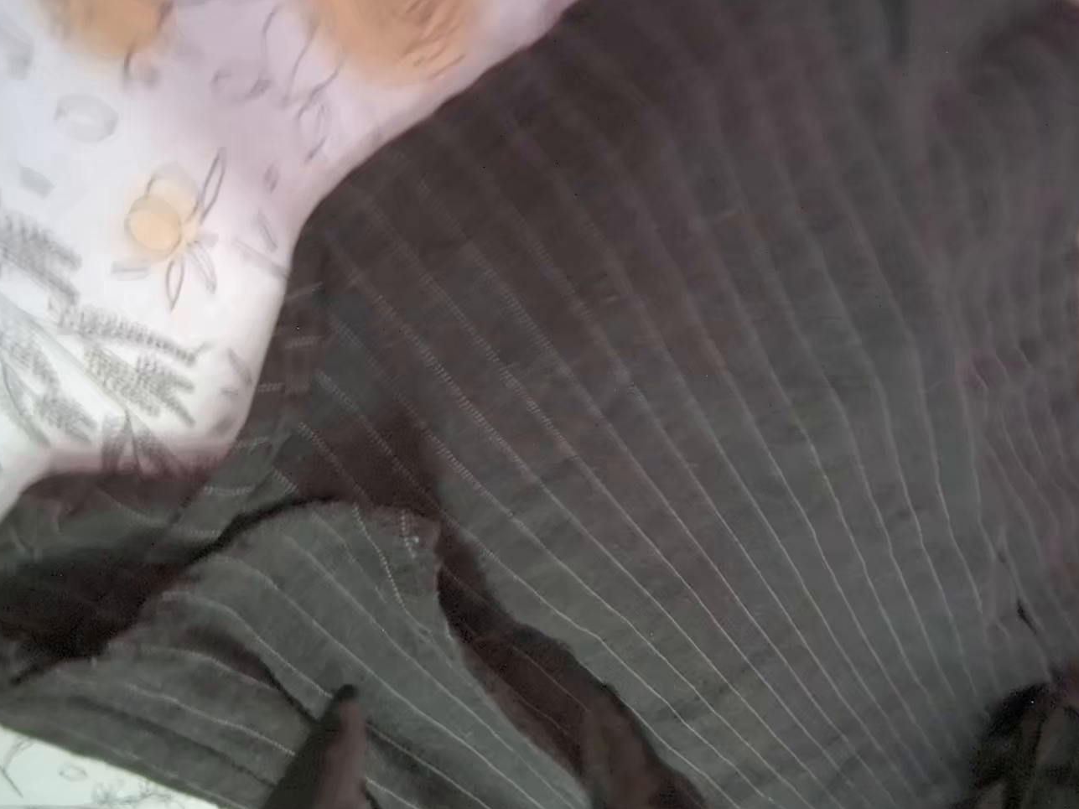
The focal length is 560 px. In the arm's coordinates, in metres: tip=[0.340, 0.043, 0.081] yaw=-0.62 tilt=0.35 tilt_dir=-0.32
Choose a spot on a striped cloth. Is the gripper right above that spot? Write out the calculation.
Striped cloth: at (670, 433)
Spot straight below the gripper: (405, 543)
Offset right in the image ≈ 0.079 m
Offset up in the image ≈ 0.013 m
Image right, in the arm's axes = (cos(yaw), sin(yaw)) = (cos(-0.62), sin(-0.62)) = (0.814, -0.581)
Image up, in the arm's axes = (-sin(yaw), cos(yaw)) = (0.581, 0.814)
Move = offset right × image right + offset up × image up = 0.079 × (0.814, -0.581) + 0.013 × (0.581, 0.814) = (0.072, -0.035) m
New position = tip + move = (0.340, 0.043) + (0.072, -0.035) = (0.412, 0.008) m
Length of the move = √(0.072² + (-0.035)²) = 0.080 m
Lined up (within 0.02 m)? 0.080 ≥ 0.02, so no
